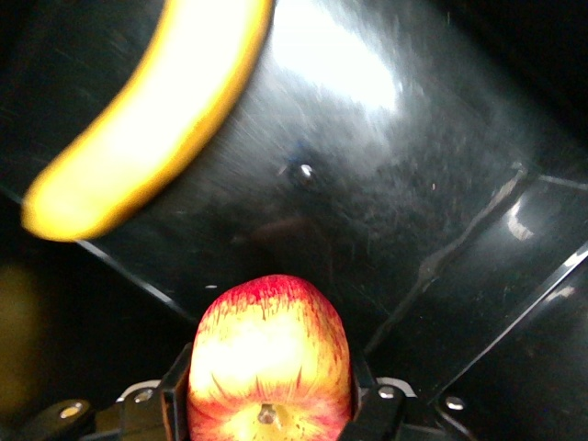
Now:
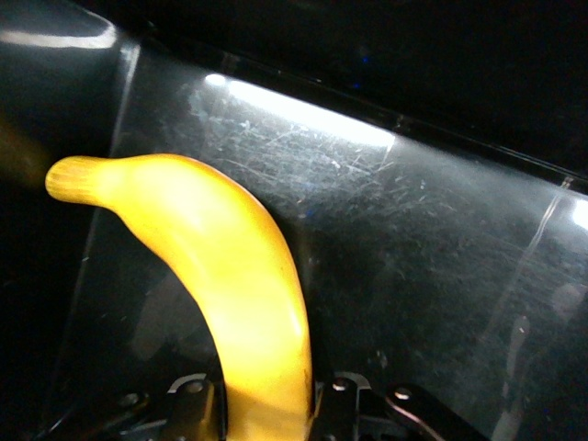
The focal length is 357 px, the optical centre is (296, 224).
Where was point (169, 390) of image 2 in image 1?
on the gripper
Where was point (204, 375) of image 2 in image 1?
on the gripper
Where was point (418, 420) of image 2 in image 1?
on the gripper
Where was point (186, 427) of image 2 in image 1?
on the gripper
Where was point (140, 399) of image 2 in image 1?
on the gripper
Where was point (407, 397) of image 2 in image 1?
on the gripper
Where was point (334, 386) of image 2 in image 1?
on the gripper
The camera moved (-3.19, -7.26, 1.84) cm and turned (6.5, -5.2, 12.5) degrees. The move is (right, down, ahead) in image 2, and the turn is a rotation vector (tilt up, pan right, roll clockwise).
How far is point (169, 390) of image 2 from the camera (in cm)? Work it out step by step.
In image 1: it moves with the camera, so can't triangulate
Depth ≈ 11.6 cm
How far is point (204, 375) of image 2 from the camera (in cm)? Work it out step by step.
In image 1: it moves with the camera, so can't triangulate
Depth ≈ 12.8 cm
